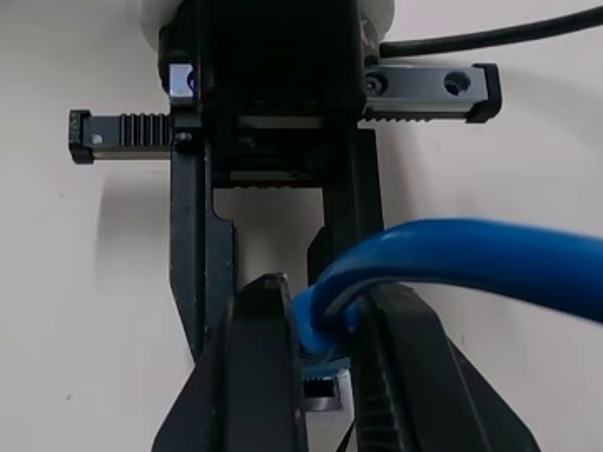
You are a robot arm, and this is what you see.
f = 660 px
Query: Need to know the nearer one: the spot at pixel (101, 19) or the spot at pixel (96, 379). Format: JSON
Result: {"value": "spot at pixel (96, 379)"}
Query: Could you estimate how far the spot at pixel (316, 366) is from the camera (centimetres)? Format: JSON
Result: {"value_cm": 9.2}
Query: Is the spot at pixel (228, 286) nearer than 8cm to the camera or not? Format: JSON
Result: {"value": false}
Query: Can you tell if the spot at pixel (283, 449) is closer to the camera than the spot at pixel (91, 309)? Format: JSON
Result: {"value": true}
Query: Range to the spot at pixel (212, 384) (centimetres)? Format: JSON
Result: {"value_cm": 7.1}
Query: Say how far the spot at pixel (91, 309) is from the spot at pixel (228, 286). In centimetres, please. Format: JSON
Result: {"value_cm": 5.4}
